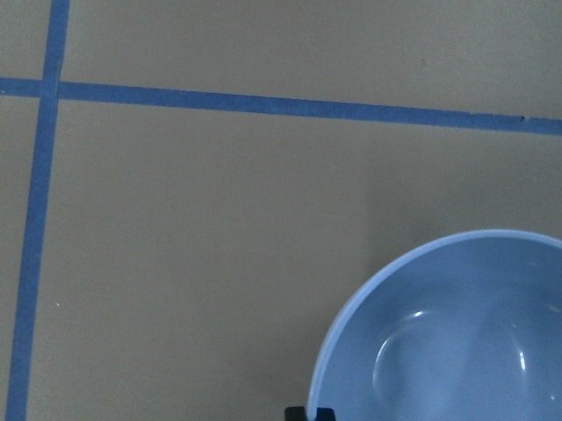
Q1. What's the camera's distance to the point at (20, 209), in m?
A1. ~0.215 metres

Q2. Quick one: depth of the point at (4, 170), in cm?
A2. ~21.6 centimetres

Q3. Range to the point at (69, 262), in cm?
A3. ~21.4 centimetres

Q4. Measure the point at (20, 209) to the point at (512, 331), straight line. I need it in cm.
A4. ~26.1 centimetres

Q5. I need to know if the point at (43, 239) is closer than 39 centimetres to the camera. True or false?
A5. true

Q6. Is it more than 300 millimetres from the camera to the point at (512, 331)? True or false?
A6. false

